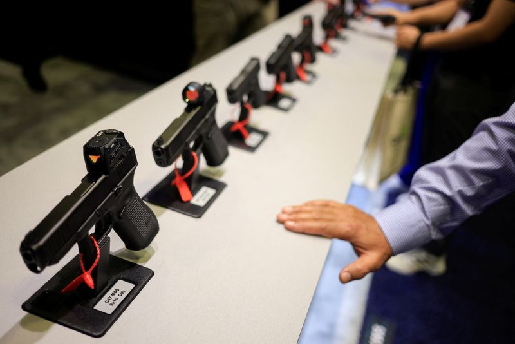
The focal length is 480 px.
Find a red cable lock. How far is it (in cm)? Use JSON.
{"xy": [85, 273], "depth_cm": 54.9}
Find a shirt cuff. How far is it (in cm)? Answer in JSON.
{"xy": [404, 225], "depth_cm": 67.9}
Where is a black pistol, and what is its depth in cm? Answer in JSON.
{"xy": [94, 207], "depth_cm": 52.4}
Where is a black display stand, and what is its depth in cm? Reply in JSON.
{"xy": [85, 297], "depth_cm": 56.3}
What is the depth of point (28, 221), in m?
0.635
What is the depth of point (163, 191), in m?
0.722
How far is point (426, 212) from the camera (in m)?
0.683
